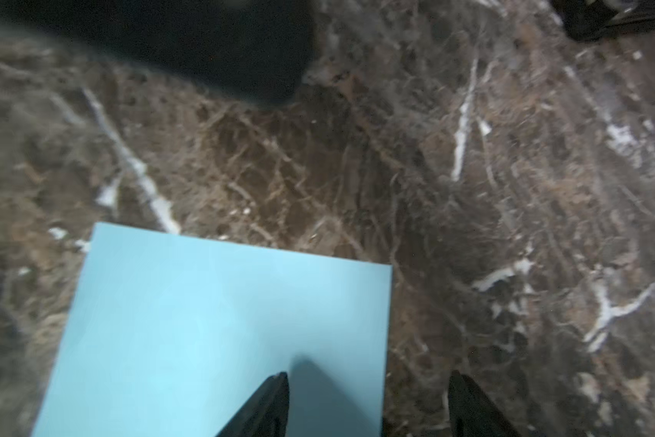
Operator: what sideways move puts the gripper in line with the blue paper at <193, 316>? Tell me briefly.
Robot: Just about 68 mm to the left.
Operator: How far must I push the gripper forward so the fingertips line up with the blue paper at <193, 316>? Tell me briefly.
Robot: Something like 15 mm.
